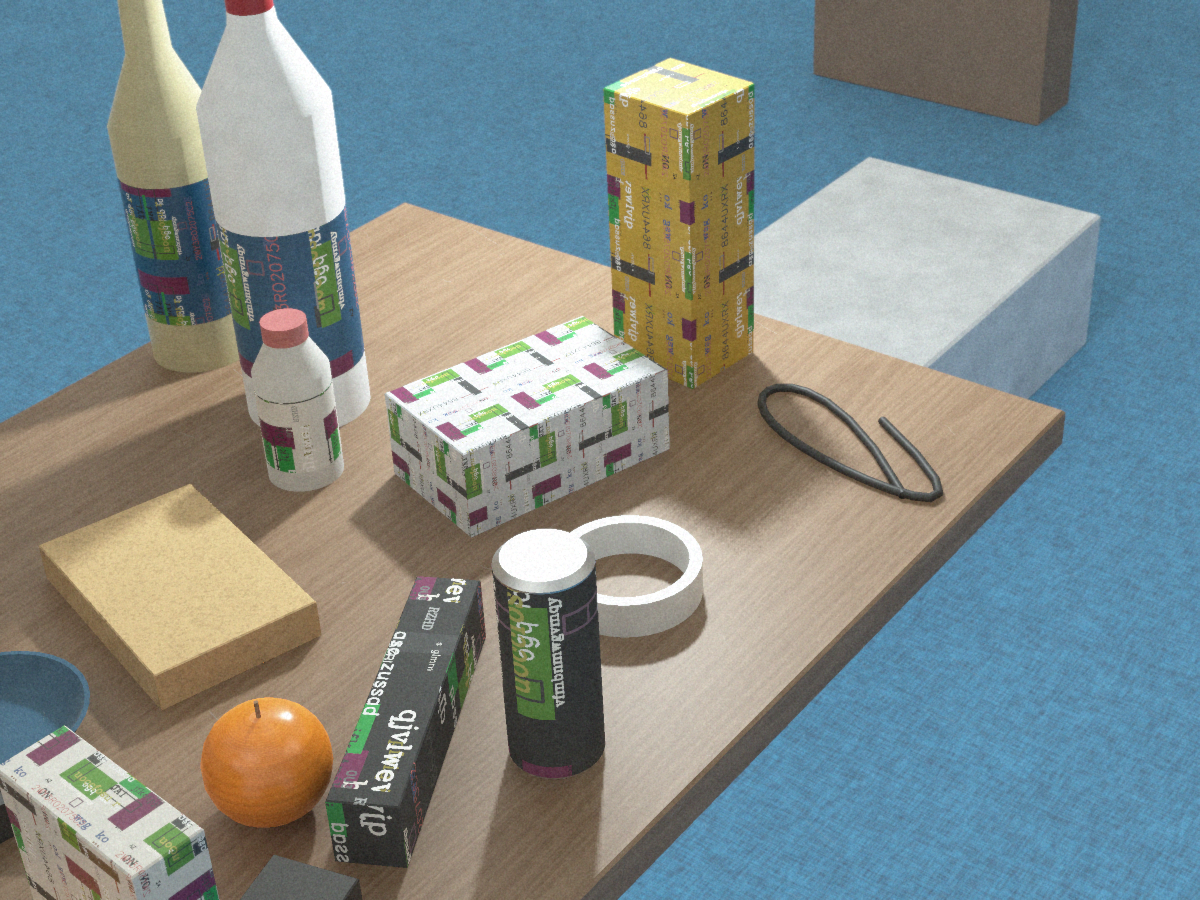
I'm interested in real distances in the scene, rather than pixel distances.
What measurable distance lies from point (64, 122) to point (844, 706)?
225.3 centimetres

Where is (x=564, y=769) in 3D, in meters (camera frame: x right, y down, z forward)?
(-0.019, 0.171, 0.978)

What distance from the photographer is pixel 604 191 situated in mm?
3262

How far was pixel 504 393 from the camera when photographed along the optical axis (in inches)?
47.26

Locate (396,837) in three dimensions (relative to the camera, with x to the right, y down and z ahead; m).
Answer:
(-0.103, 0.196, 0.925)

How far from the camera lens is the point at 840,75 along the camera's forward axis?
3.632 m

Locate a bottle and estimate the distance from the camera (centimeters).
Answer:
[280,198], 119.1 centimeters

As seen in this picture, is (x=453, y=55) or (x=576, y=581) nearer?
(x=576, y=581)

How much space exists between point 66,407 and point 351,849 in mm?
532

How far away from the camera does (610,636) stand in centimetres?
108.7

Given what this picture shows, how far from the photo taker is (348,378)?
1285 millimetres

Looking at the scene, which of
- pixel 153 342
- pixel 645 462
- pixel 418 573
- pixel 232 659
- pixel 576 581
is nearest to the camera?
pixel 576 581

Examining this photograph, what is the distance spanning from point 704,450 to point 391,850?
419mm

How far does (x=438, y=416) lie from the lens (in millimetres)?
1180

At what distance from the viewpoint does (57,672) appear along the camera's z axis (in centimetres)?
105.5

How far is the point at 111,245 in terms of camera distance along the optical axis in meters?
3.164

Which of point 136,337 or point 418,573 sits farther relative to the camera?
point 136,337

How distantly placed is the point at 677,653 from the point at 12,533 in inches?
17.94
